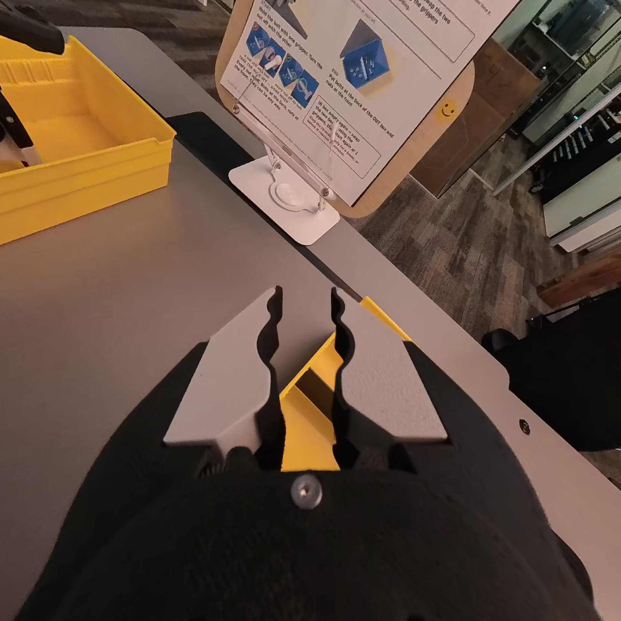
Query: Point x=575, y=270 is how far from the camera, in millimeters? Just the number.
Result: 2271
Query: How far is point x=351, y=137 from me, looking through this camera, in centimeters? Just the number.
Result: 38.1
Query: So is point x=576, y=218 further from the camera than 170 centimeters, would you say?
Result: yes
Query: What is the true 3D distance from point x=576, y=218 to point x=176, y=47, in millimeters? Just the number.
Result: 4405
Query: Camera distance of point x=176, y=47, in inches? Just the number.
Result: 75.3
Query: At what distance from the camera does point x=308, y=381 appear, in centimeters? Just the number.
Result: 36.1
